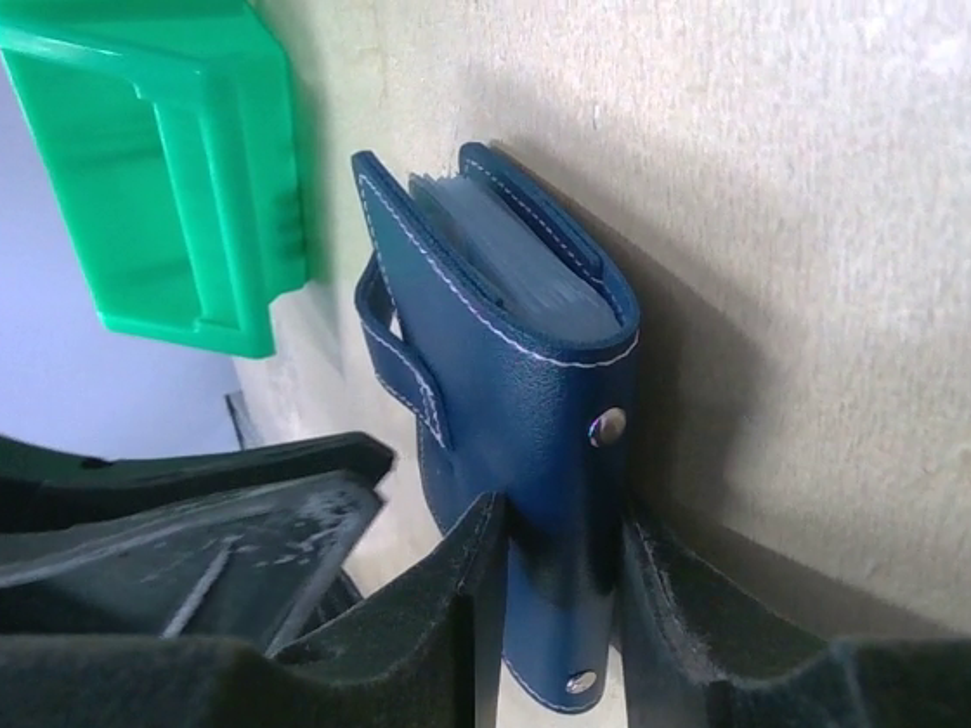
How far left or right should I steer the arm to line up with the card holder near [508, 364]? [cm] 0.8 cm to the left.
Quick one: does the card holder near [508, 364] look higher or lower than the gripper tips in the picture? Higher.
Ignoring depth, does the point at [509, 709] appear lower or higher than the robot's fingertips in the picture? Lower.
